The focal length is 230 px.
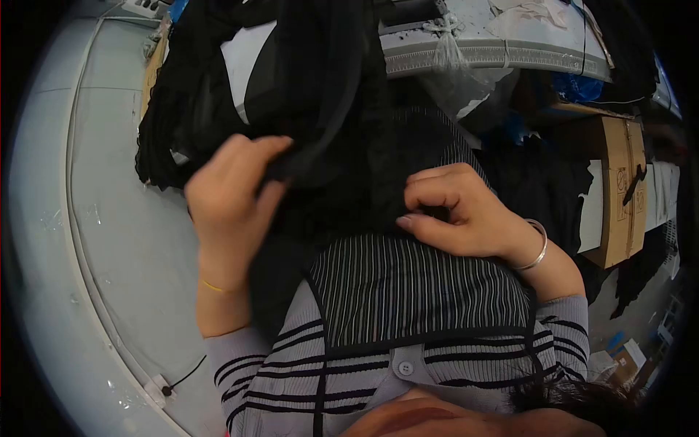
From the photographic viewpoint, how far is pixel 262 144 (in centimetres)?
15.4

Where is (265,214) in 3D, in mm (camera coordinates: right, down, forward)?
(-74, -2, 182)

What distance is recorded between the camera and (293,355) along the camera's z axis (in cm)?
19.6

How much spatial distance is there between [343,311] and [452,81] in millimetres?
363

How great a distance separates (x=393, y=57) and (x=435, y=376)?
37.7 cm

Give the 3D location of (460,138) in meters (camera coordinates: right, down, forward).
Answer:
(0.226, -0.164, 0.409)

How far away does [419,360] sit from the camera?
0.489 feet

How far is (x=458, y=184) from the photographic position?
0.547 feet

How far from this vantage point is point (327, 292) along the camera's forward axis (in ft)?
0.722

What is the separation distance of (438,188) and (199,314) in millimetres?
339

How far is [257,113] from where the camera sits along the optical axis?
1.109 ft

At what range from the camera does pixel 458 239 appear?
17.5cm

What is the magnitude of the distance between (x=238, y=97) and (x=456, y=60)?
1.203 feet

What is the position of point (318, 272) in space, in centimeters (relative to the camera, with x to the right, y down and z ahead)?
(-3.7, 6.2, 24.6)

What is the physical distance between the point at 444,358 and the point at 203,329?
324 millimetres

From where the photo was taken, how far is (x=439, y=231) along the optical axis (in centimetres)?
18.0

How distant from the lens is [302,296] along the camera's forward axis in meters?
0.245
